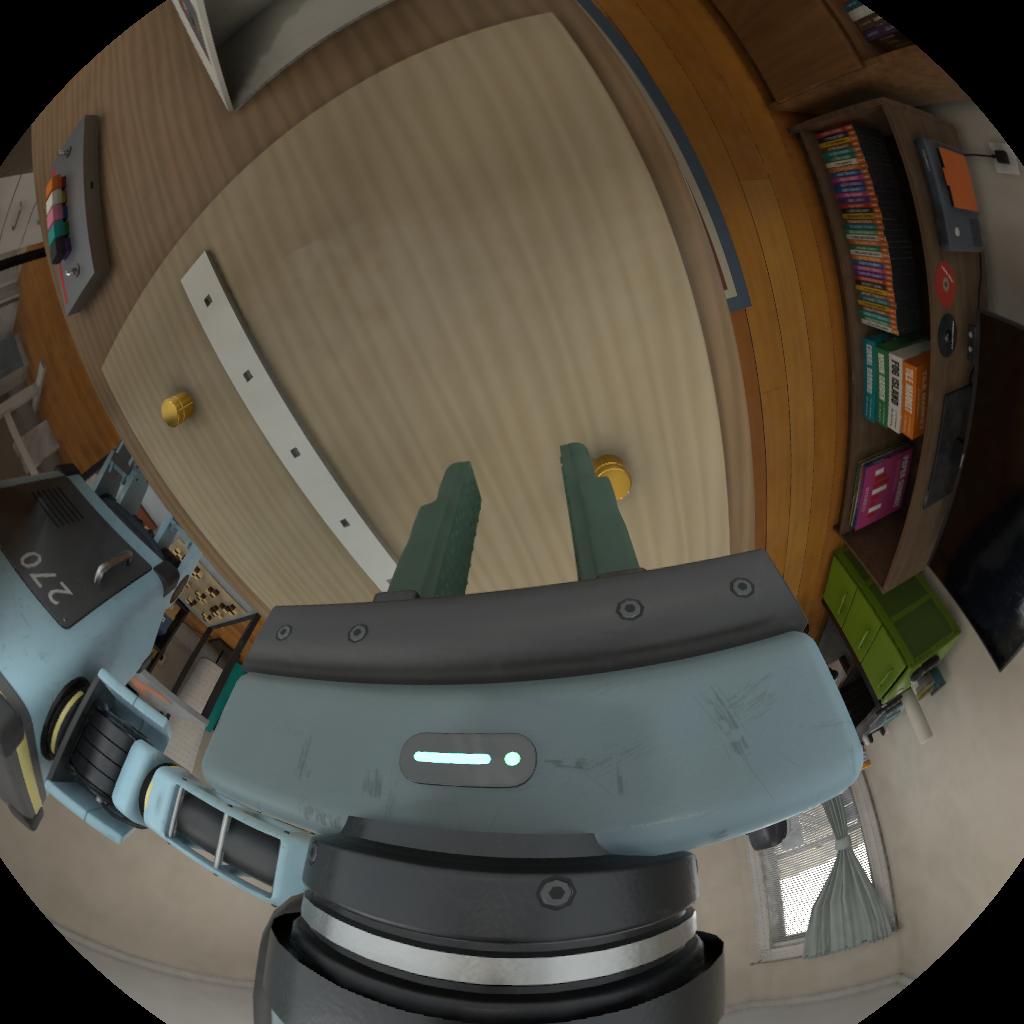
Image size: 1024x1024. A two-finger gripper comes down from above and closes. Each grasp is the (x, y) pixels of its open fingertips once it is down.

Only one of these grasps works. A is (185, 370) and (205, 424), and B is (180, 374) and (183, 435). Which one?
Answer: B

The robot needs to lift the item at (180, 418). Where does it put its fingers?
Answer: [[172, 380], [192, 431]]

